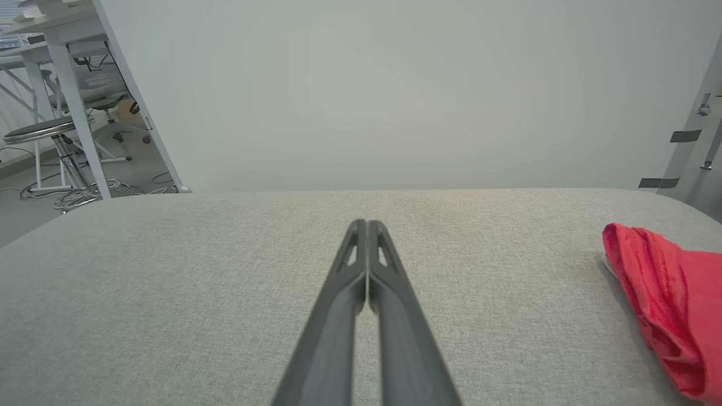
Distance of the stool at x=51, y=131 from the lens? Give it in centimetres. 106.7 centimetres
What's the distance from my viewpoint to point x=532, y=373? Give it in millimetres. 195 millimetres
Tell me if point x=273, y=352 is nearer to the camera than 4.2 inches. no
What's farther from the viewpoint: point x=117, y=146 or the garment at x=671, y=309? point x=117, y=146
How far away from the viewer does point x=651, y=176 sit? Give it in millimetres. 535 millimetres
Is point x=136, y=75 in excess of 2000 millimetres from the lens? no
